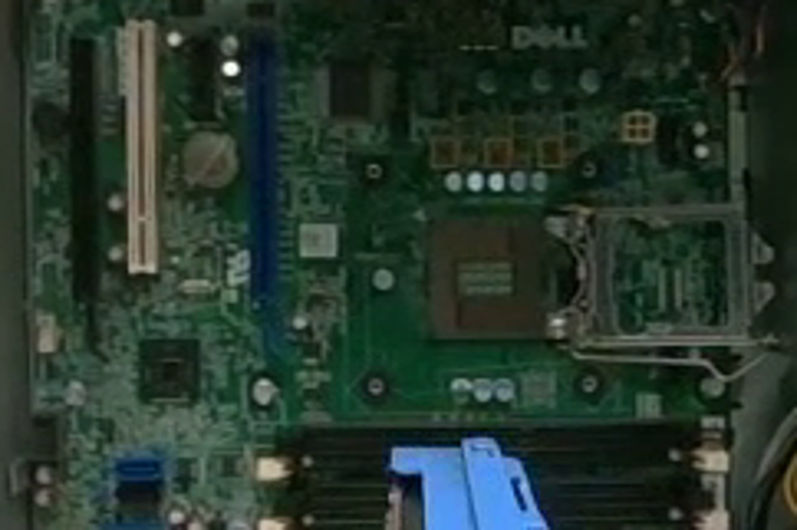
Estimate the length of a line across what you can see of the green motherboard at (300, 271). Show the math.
Real size ≈ 24.6 cm
Opposite edges: (32, 274), (750, 268)
Size in pixels = sqrt((750 - 32)^2 + (274 - 268)^2) = 718 px
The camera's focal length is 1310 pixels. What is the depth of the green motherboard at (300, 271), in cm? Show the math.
Depth = focal length * real size / size in pixels = 1310 * 24.6 / 718 = 44.9 cm
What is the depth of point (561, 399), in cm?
45.6
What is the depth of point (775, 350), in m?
0.43
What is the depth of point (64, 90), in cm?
45.0
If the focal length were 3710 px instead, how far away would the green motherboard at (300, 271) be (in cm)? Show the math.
Depth = focal length * real size / size in pixels = 3710 * 24.6 / 718 = 127.1 cm
